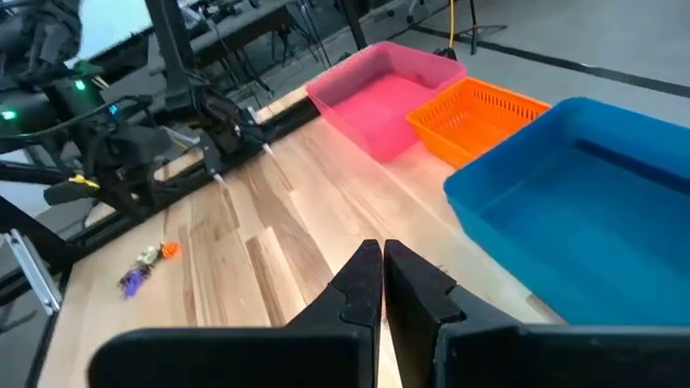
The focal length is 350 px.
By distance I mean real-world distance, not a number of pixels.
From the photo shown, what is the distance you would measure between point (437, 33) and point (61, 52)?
2.881 meters

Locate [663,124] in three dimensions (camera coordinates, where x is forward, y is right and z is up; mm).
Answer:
(305, 274, 61)

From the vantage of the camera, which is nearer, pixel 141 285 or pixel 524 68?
pixel 141 285

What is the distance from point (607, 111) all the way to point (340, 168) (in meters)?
0.345

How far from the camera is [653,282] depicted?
0.919 feet

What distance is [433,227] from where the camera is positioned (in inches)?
15.83

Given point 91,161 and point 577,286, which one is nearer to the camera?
point 577,286

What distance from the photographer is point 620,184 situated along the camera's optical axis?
350mm

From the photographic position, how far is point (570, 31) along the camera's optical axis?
217.0 centimetres

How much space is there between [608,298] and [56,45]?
2.046 ft

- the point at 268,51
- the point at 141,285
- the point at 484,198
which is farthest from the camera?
the point at 268,51

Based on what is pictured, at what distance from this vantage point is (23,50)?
0.396 meters

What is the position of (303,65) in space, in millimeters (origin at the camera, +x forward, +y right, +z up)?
(3380, -469, 1247)

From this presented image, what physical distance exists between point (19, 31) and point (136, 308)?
1.195 feet

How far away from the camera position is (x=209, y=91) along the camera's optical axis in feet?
1.969

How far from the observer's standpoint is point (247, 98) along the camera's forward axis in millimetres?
3254

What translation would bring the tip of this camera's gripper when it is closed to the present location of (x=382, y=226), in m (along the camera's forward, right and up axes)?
(0.322, 0.027, -0.022)

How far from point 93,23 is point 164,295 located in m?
2.979

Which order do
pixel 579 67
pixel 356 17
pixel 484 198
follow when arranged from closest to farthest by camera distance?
pixel 484 198 < pixel 579 67 < pixel 356 17

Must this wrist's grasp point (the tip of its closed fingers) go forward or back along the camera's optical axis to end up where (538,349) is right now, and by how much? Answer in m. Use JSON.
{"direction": "back", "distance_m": 0.075}

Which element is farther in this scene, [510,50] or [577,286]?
[510,50]

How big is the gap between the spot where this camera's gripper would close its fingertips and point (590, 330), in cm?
7.6

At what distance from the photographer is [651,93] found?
1.568m

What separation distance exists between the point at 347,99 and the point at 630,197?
19.56 inches

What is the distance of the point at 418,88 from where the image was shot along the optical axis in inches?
24.87

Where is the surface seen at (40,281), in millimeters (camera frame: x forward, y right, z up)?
(561, -506, -143)

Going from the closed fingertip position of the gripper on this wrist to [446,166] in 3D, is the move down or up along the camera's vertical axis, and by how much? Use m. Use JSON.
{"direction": "up", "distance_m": 0.055}
